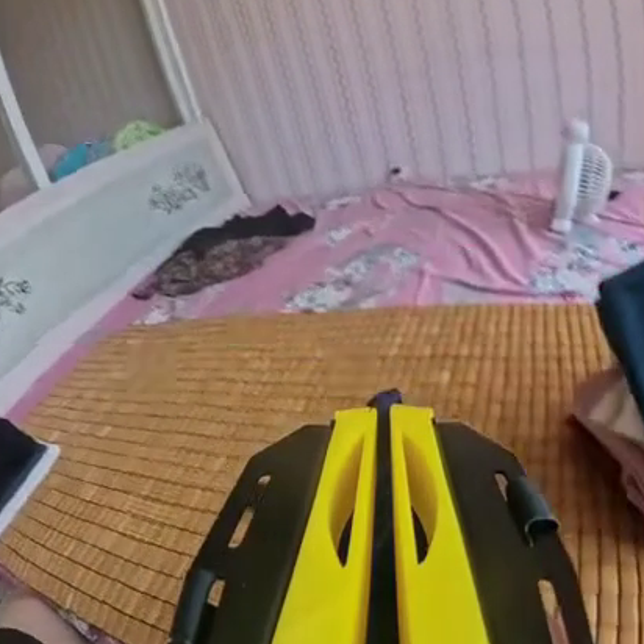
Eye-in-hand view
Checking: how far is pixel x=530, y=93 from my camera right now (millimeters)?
About 1491 millimeters.
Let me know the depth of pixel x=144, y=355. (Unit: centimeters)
About 114.0 centimeters.
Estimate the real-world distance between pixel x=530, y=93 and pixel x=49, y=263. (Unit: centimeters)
About 181.7 centimeters.
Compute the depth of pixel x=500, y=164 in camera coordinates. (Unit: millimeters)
About 1689 millimeters.
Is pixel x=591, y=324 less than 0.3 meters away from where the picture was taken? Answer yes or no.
No.
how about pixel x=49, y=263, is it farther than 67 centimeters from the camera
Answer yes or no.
Yes.
